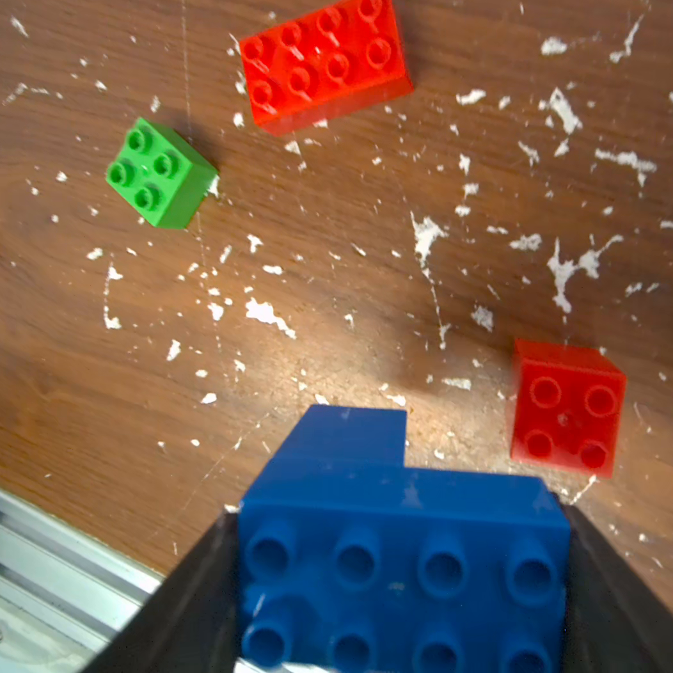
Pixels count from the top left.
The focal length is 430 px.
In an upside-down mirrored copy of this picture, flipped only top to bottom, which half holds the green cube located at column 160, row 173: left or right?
left
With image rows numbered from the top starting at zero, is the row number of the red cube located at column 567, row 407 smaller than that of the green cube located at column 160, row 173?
no
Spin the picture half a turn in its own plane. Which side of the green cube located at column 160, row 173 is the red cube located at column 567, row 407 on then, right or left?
left
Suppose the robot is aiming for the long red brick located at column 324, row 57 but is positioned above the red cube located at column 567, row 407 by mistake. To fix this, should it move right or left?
left
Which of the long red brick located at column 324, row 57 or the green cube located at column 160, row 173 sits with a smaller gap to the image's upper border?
the long red brick
